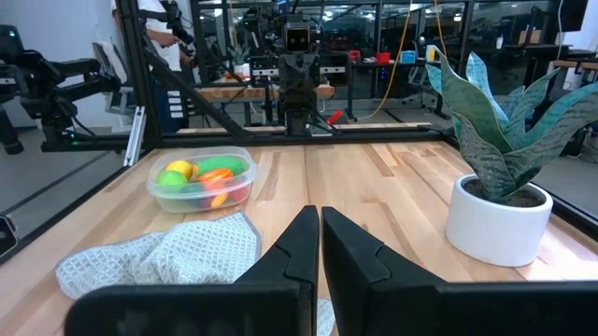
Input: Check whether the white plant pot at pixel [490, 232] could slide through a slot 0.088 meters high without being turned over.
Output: yep
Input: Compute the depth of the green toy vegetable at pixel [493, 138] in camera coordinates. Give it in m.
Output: 0.306
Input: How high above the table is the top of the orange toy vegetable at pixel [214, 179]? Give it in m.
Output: 0.053
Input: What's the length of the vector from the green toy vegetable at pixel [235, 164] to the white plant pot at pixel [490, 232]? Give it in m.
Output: 0.380
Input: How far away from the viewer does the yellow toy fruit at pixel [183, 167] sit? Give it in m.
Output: 0.474
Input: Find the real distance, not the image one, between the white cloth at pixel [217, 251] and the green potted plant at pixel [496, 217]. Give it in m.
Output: 0.307
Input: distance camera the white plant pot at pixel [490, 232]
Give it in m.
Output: 0.331
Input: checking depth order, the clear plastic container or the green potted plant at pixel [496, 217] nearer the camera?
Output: green potted plant
